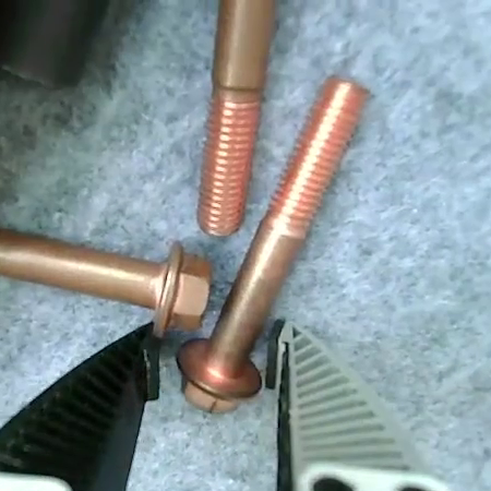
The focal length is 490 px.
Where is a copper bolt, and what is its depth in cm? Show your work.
Position in the image: (218, 368)
Edge pixels: (205, 408), (326, 81)
Size in pixels = sqrt((326 - 205)^2 + (408 - 81)^2) = 349 px
Actual size: about 7.4 cm
Distance = focal length * actual size / size in pixels = 490 * 7.4 / 349 = 10.4 cm
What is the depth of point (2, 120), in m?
0.096
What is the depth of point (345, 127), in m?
0.092
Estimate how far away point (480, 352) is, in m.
0.123
